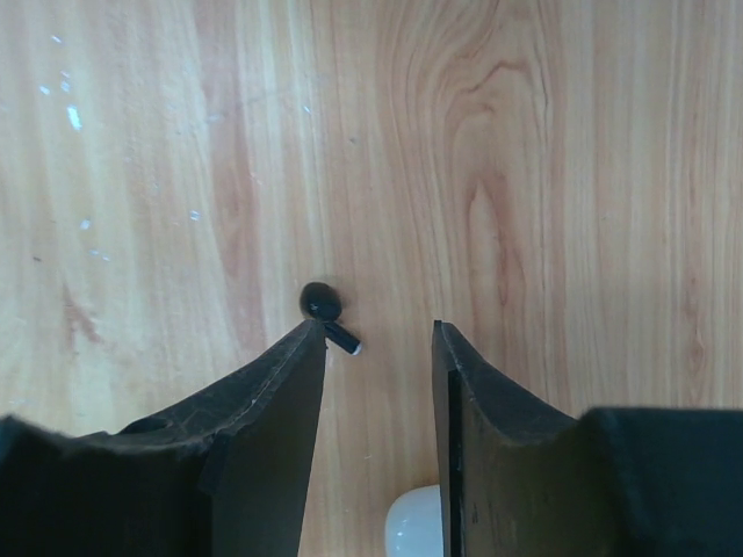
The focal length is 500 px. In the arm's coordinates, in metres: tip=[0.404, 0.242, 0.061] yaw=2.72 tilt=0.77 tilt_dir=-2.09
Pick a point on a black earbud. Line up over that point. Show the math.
Black earbud: at (320, 304)
Going straight down, the gripper lands at: (368, 311)
Gap right in the picture ≈ -0.017 m
Gap up in the picture ≈ 0.003 m
Picture right, in the arm's axes = (cos(yaw), sin(yaw)) = (cos(2.72), sin(2.72)) = (-0.912, 0.409)
Picture up, in the arm's axes = (-sin(yaw), cos(yaw)) = (-0.409, -0.912)
Move = gap right × picture right + gap up × picture up = -0.017 × (-0.912, 0.409) + 0.003 × (-0.409, -0.912) = (0.014, -0.010) m
Goal = tip + move = (0.404, 0.242) + (0.014, -0.010) = (0.418, 0.232) m
Length of the move = √(0.014² + (-0.010)²) = 0.017 m
Lined up already (within 0.02 m)? 0.017 < 0.02, so yes
